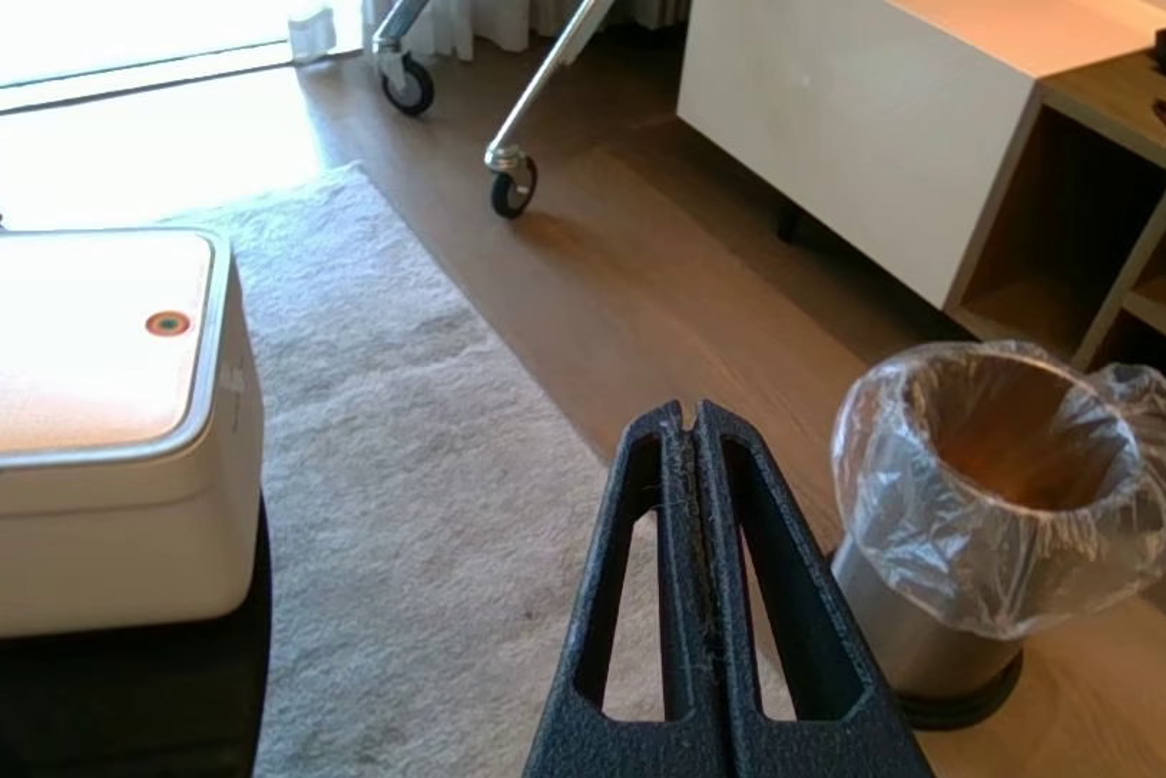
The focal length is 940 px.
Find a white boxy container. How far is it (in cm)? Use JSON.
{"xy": [12, 443], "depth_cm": 33.2}
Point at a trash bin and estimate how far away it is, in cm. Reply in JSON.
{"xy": [1024, 467], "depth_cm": 84.8}
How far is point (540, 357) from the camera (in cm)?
127.1
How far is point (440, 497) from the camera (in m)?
1.070
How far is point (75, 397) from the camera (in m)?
0.348
